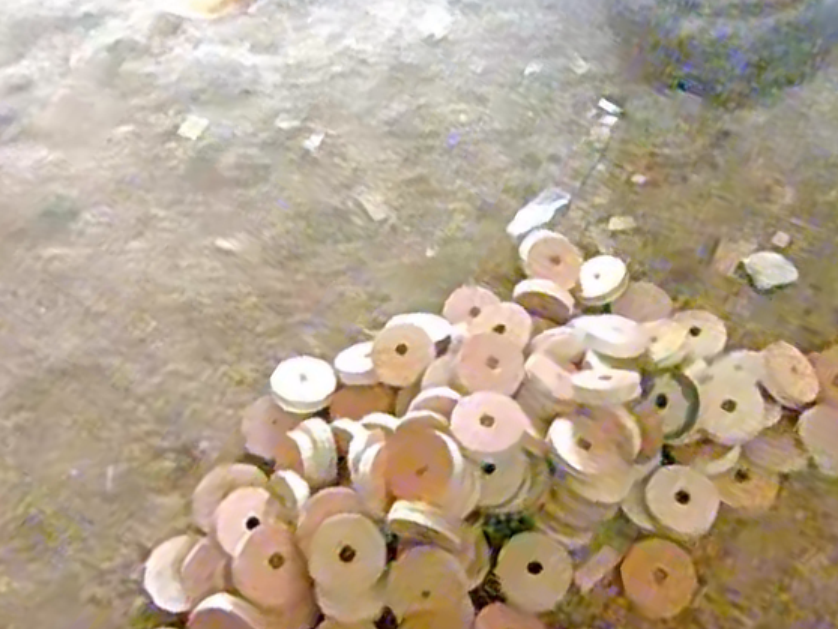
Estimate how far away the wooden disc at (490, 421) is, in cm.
66.8
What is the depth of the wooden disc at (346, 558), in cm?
63.5
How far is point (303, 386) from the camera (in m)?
0.748
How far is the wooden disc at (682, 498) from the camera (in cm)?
68.3
